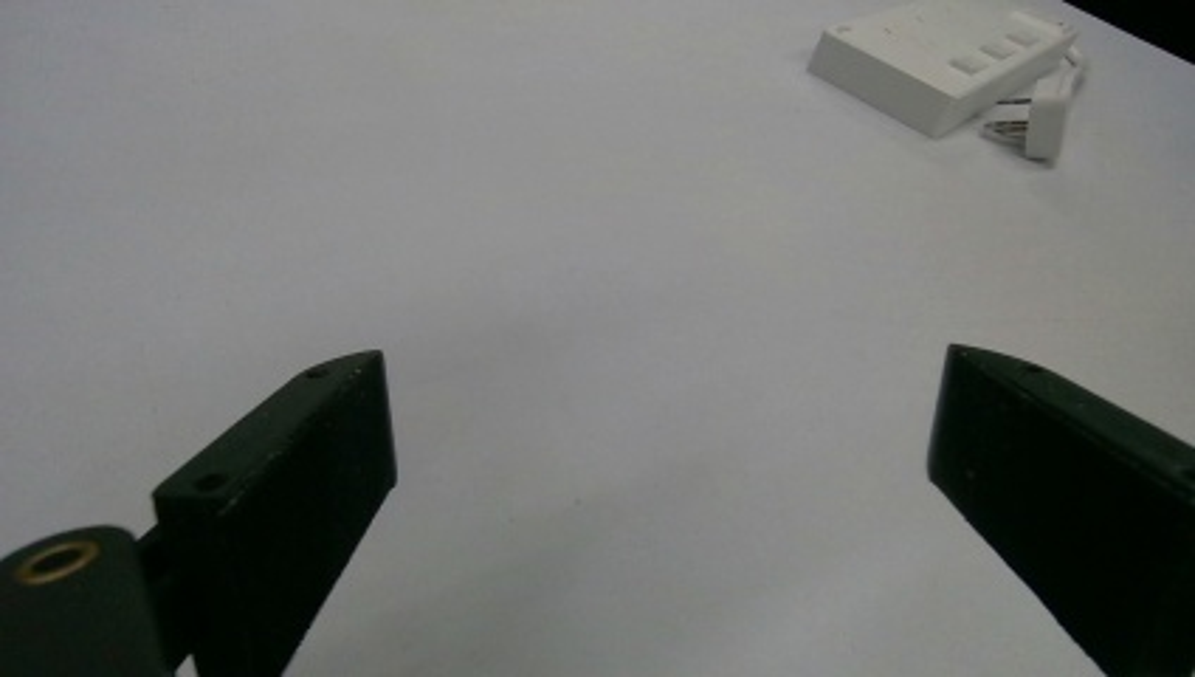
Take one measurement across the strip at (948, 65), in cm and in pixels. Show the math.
Actual size ≈ 13.3 cm
Endpoints: (821, 37), (1074, 93)
Apparent size = sqrt((1074 - 821)^2 + (93 - 37)^2) = 259 px
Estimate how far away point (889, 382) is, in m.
0.202
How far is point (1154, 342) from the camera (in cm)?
23.9
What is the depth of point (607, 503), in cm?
15.8
